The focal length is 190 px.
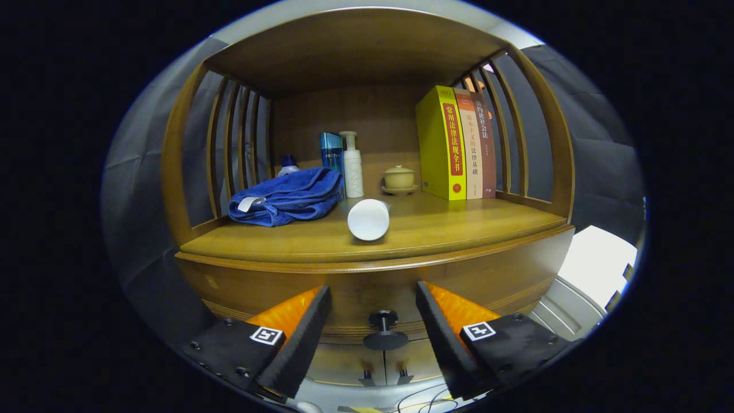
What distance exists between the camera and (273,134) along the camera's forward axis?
16.98 inches

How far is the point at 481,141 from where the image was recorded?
29.4 centimetres

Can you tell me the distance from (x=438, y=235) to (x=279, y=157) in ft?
1.548

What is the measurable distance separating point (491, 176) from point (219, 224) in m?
0.515

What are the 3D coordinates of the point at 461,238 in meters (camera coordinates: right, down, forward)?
(0.082, 0.026, 0.155)

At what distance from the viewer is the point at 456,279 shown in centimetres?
13.4

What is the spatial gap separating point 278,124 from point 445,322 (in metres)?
0.583

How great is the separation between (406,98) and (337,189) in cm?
36.7

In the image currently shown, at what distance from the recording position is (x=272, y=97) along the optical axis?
0.384m

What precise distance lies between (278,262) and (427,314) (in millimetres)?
130

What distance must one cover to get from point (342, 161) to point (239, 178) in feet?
0.778

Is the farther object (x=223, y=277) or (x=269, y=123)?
(x=269, y=123)

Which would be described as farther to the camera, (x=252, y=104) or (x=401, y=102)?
(x=401, y=102)

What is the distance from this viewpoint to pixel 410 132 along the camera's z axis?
0.449m

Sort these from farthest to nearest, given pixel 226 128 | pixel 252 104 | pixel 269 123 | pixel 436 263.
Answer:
pixel 269 123 > pixel 252 104 > pixel 226 128 > pixel 436 263

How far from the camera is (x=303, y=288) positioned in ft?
0.438

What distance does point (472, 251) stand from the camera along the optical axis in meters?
0.140

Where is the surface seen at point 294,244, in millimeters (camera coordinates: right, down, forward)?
(-76, 34, 172)

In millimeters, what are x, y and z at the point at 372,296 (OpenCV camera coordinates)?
(1, 75, 135)

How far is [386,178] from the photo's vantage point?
413 millimetres

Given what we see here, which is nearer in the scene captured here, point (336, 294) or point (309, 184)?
point (336, 294)

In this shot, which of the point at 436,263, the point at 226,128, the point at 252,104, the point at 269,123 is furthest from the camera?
the point at 269,123

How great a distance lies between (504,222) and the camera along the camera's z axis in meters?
0.180
